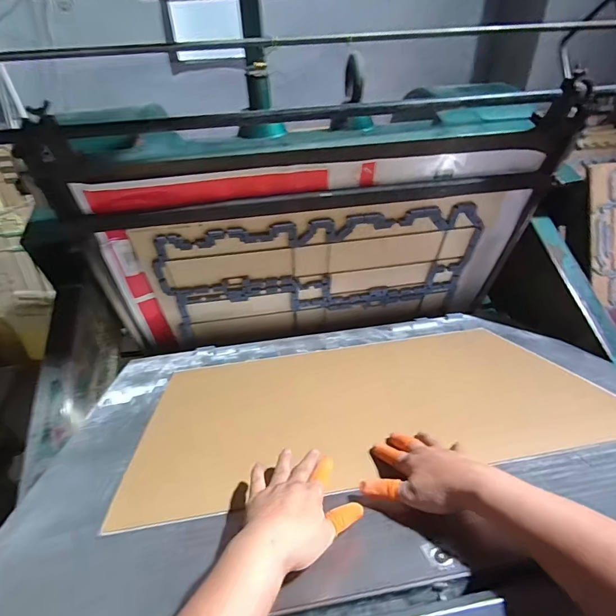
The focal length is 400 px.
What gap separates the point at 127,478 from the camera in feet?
1.734

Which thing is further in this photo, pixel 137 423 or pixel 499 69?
pixel 499 69

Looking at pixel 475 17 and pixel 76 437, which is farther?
pixel 475 17

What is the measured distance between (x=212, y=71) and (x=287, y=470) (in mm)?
2088

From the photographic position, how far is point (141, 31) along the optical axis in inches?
72.85

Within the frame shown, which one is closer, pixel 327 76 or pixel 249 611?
pixel 249 611

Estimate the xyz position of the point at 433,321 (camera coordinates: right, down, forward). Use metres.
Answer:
(0.330, 0.036, 1.046)

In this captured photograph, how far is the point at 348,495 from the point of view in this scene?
1.556ft

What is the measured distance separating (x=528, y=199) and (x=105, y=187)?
2.887ft

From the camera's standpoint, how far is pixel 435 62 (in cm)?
186.3

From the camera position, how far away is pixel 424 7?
208.0 centimetres

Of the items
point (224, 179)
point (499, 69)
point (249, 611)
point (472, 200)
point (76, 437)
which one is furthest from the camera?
point (499, 69)

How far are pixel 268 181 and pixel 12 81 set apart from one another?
1819 mm

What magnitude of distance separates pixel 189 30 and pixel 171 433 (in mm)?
1885

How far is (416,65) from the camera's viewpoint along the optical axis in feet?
6.063

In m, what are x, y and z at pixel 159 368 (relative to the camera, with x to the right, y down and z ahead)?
(-0.346, 0.141, 0.921)

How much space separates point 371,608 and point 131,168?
0.724 meters

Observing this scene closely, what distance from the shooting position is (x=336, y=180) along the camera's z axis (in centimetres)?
76.5

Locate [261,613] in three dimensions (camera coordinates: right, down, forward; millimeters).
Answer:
(-36, 234, 304)

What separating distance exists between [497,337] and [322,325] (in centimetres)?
43.9

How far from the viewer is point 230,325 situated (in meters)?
1.101

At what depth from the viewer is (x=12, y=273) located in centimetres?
208.4

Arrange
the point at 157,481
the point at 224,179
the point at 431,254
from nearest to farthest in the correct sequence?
the point at 157,481 < the point at 224,179 < the point at 431,254
